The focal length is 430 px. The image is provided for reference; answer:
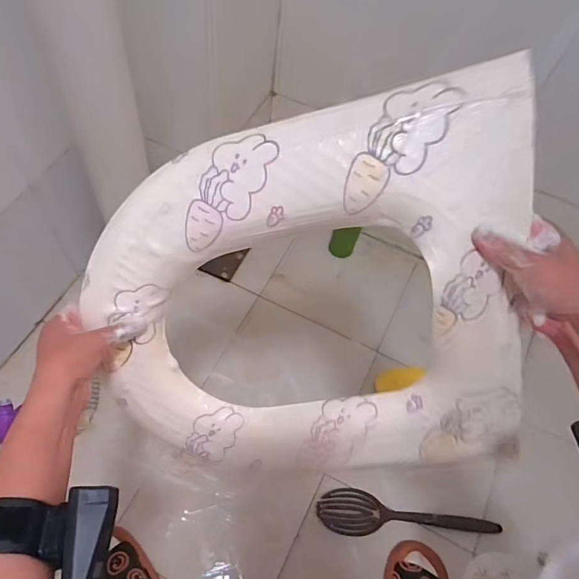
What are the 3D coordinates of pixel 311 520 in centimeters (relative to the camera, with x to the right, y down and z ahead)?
(4.0, 44.3, 78.1)

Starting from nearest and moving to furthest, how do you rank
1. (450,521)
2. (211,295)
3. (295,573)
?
1. (295,573)
2. (450,521)
3. (211,295)

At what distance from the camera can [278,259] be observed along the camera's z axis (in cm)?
108.3

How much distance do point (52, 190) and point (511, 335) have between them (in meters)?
0.807

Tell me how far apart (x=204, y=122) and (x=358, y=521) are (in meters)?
0.755

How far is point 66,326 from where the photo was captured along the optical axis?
0.381 metres

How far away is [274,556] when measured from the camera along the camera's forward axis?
73.6cm

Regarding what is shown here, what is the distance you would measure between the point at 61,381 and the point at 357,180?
292 mm

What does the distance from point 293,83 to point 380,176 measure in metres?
0.675

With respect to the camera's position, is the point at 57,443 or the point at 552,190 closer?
the point at 57,443

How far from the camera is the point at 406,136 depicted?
362mm

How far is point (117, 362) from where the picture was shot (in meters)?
0.417

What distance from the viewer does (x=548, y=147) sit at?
1.258 metres

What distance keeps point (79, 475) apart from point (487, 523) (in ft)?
2.550

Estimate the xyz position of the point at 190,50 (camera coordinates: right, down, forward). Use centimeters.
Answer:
(-14.8, -34.1, 66.3)

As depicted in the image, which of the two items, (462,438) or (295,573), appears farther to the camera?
(295,573)

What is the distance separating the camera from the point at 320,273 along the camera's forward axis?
1.079m

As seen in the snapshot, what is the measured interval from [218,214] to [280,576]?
67.3cm

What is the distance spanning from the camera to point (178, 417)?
45.0cm

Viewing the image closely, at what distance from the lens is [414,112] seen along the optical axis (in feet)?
1.190

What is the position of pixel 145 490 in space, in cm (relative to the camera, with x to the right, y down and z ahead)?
(-27.9, 38.9, 76.6)

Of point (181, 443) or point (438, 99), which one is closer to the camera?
point (438, 99)

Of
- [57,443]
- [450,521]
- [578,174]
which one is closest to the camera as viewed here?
[57,443]
